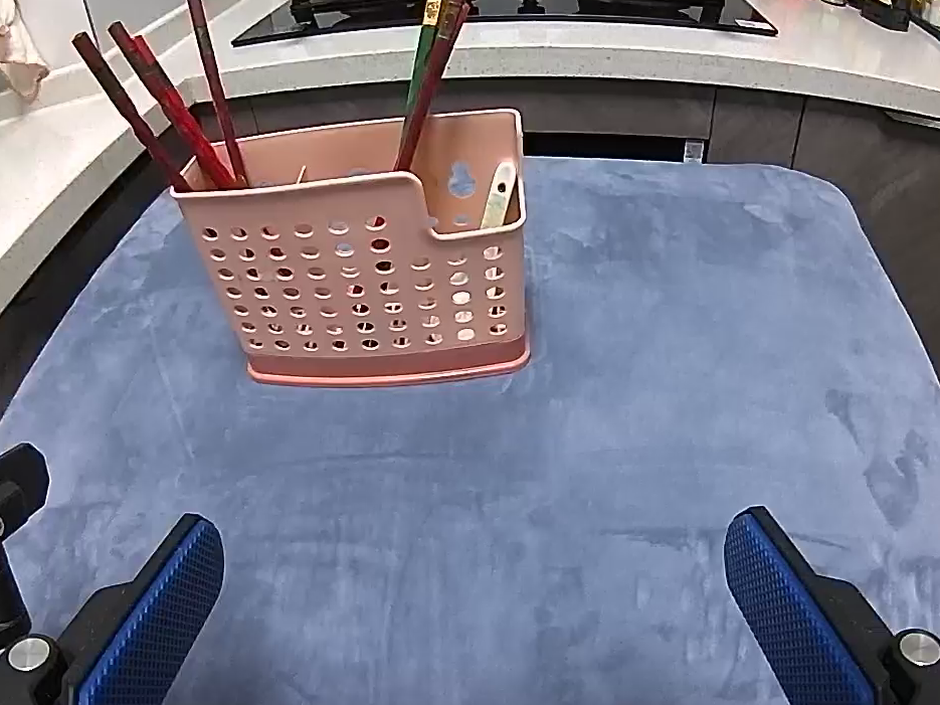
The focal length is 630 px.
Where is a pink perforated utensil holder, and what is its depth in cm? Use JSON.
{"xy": [357, 273], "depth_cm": 32.7}
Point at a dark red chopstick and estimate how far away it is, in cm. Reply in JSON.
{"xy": [457, 9], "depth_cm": 26.9}
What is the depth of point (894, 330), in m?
0.385
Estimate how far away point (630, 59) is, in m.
0.653
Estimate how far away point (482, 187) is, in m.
0.357
